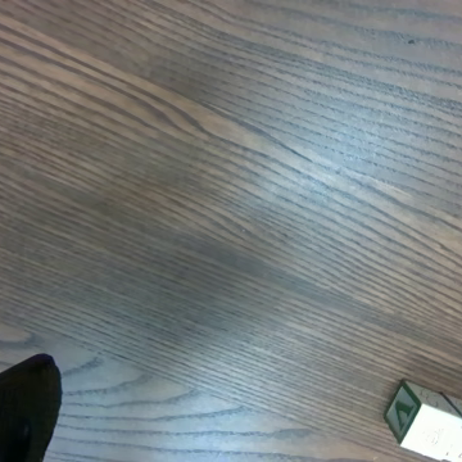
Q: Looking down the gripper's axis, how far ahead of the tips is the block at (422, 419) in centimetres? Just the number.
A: 10.1
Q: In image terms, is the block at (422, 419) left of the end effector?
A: no
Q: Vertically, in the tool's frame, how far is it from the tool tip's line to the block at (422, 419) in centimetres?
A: 13.4 down
